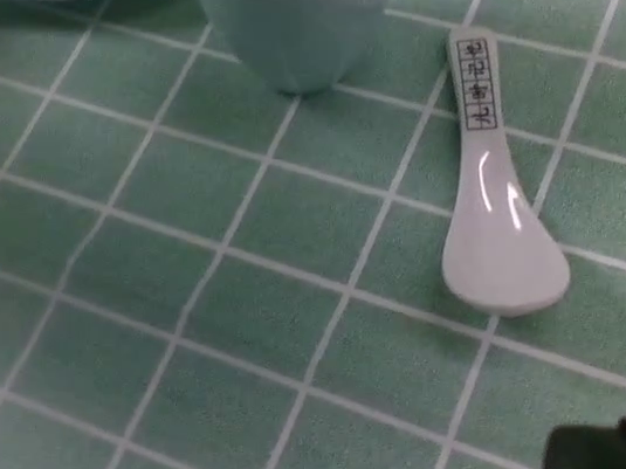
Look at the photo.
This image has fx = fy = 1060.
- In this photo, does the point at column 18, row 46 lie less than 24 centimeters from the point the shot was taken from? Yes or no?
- No.
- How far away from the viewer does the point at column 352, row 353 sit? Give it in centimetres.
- 35.5 centimeters.
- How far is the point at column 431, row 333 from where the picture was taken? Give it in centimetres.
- 35.6 centimeters.
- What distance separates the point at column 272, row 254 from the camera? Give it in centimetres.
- 37.5 centimeters.
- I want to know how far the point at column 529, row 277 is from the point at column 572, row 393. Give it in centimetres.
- 3.9 centimeters.
